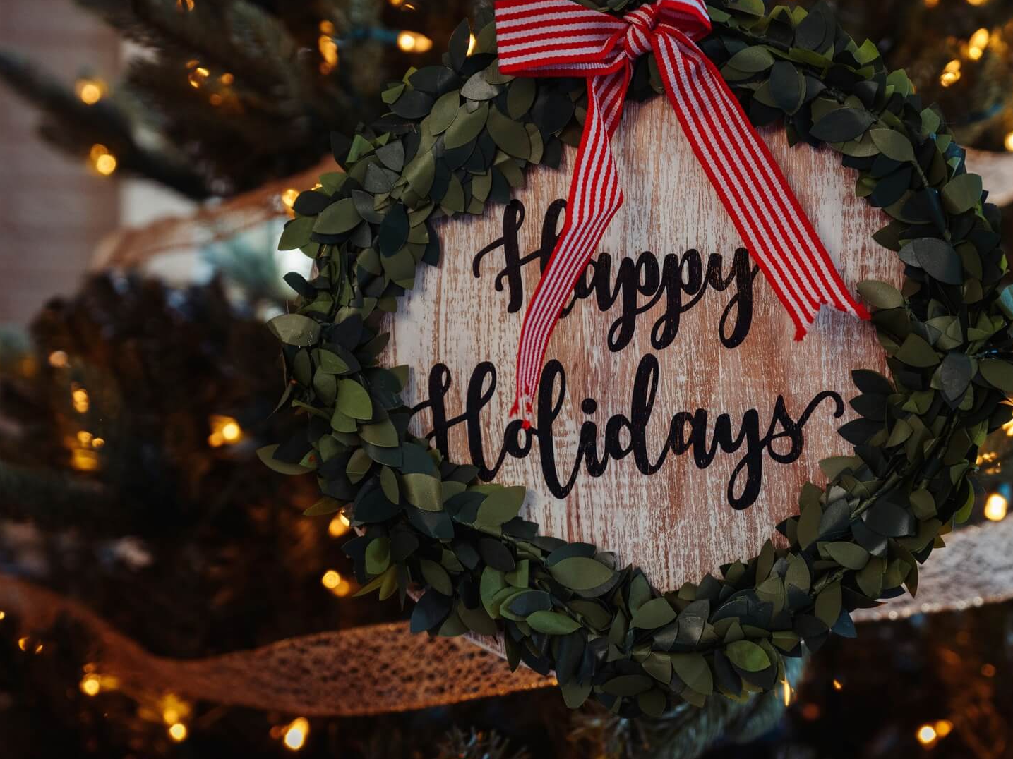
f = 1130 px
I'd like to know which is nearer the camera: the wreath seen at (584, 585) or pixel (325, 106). The wreath seen at (584, 585).
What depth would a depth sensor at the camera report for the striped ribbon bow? 0.486m.
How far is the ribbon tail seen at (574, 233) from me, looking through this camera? 0.481m.
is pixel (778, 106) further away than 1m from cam No.
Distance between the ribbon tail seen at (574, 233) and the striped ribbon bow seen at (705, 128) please 0.072m.
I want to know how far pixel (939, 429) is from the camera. 0.487m.
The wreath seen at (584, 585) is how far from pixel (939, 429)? 0.167m.
